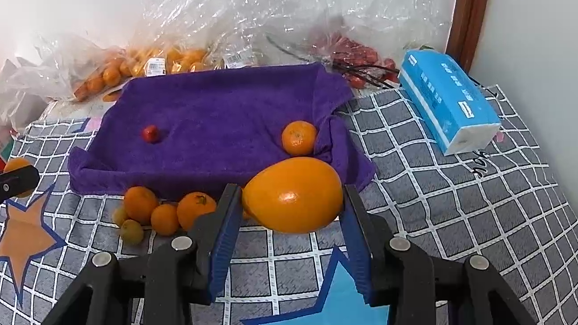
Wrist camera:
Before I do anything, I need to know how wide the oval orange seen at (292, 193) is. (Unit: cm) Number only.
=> 4
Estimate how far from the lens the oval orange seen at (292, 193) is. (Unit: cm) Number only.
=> 10
